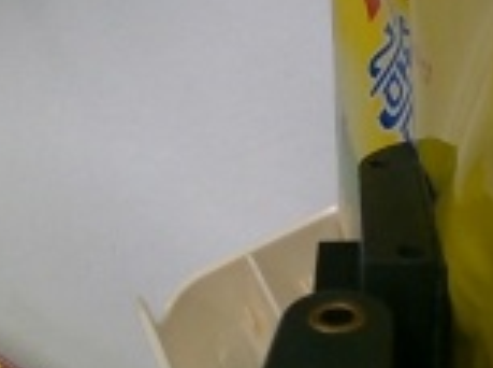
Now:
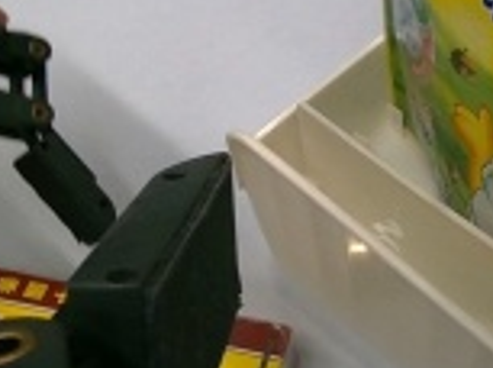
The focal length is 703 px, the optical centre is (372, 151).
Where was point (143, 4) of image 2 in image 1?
[182, 76]
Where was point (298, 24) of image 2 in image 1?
[313, 135]
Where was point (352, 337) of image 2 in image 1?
out of view
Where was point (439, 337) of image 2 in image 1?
out of view
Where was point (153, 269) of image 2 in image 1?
on the gripper
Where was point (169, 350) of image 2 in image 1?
on the gripper
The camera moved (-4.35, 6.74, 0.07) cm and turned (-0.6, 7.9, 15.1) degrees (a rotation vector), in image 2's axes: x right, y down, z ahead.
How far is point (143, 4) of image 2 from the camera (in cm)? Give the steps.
In image 1: (182, 76)
Lens distortion: small
With the camera's turn undone = (182, 76) rotated by (0.6, -7.9, -15.1) degrees = (59, 133)
Shift in y = 133 - 4 = 129 px
Pixels from centre = 133 - 151 = -18 px
Depth = (focal length × move down - pixels from centre × move ahead) / shift = (703 × 6.74 - (-18) × 0.07) / 129 = (4738.22 - (-1.26)) / 129 = 4739.48 / 129 = 36.7 cm
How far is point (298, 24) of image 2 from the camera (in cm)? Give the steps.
In image 1: (313, 135)
Lens distortion: small
With the camera's turn undone = (313, 135) rotated by (0.6, -7.9, -15.1) degrees = (212, 156)
Shift in y = 156 - 24 = 132 px
Pixels from centre = 156 - 151 = 5 px
Depth = (focal length × move down - pixels from centre × move ahead) / shift = (703 × 6.74 - 5 × 0.07) / 132 = (4738.22 - 0.35) / 132 = 4737.87 / 132 = 35.9 cm
